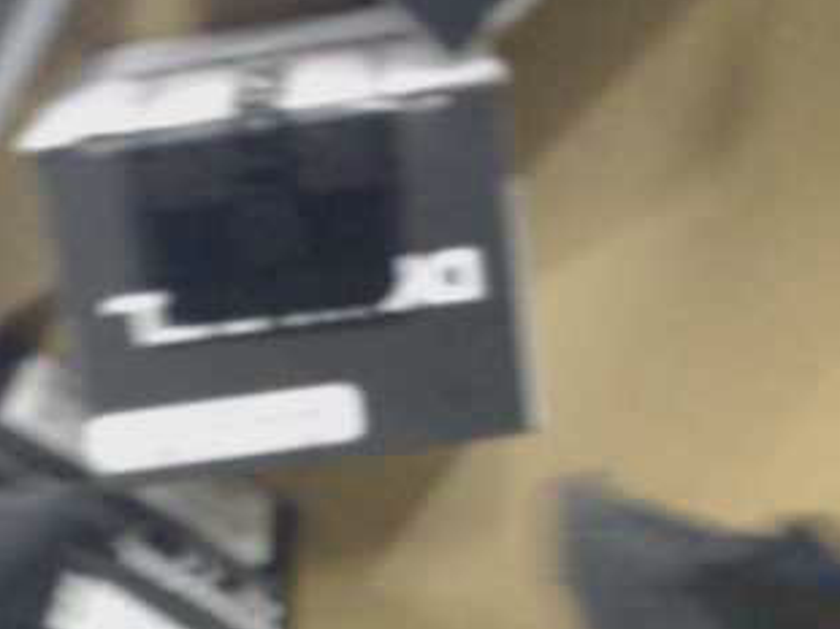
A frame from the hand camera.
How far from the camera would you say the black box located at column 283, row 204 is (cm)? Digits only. 22
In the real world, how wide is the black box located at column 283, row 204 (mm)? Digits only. 57
